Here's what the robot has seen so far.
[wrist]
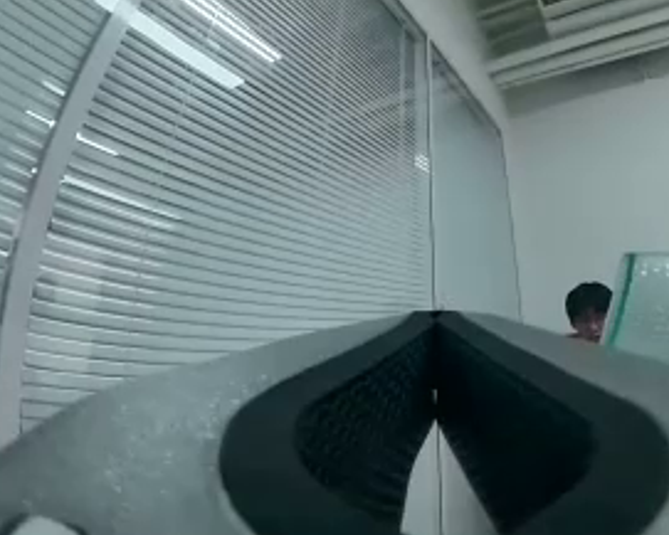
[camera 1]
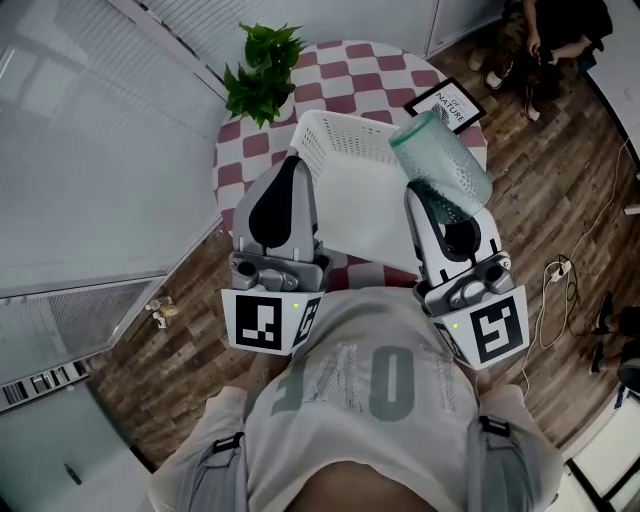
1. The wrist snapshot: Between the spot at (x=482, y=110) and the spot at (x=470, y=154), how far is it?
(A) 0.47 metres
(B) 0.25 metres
(A) 0.47 metres
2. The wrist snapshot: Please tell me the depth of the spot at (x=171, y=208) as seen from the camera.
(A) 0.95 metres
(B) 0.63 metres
(B) 0.63 metres
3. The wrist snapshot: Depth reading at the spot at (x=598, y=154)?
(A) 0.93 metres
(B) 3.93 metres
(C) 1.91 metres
(C) 1.91 metres
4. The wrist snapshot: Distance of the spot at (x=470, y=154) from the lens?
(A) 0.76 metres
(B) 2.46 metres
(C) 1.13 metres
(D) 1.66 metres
(D) 1.66 metres
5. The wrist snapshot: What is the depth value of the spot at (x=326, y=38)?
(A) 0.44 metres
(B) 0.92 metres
(B) 0.92 metres
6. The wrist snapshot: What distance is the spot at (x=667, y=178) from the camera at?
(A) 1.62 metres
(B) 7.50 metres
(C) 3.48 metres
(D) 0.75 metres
(A) 1.62 metres
